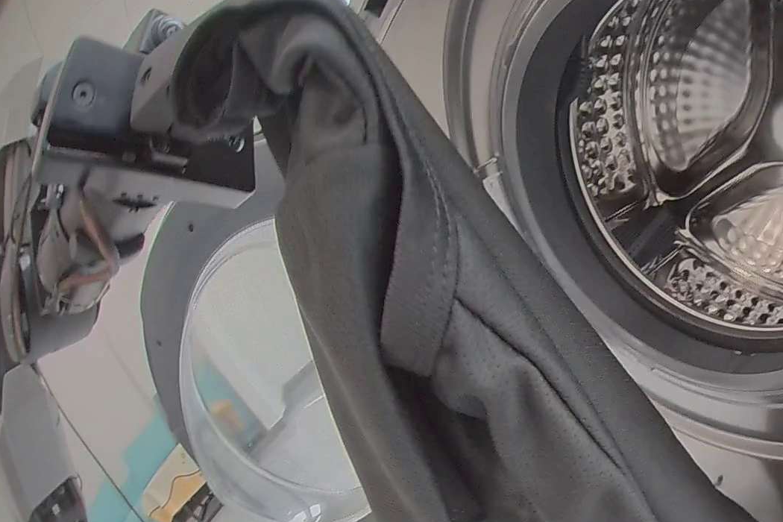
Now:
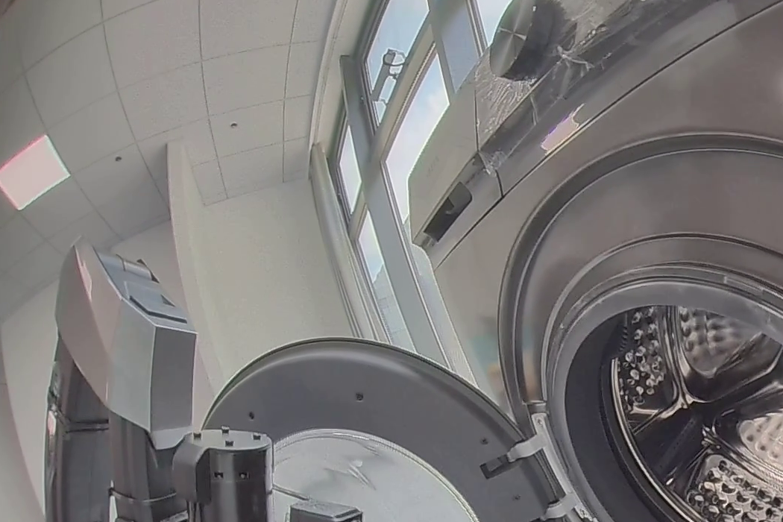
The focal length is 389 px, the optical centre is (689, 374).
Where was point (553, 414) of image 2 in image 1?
[505, 159]
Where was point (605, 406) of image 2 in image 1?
[563, 162]
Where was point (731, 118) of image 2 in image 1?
out of view
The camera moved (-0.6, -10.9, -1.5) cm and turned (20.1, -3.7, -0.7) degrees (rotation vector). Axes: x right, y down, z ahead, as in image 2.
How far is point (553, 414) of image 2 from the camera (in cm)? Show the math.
Match in image 1: (505, 159)
Lens distortion: too large to triangulate
Estimated depth ~ 35.8 cm
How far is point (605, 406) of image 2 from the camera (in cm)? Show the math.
Match in image 1: (563, 162)
Lens distortion: too large to triangulate
Estimated depth ~ 40.5 cm
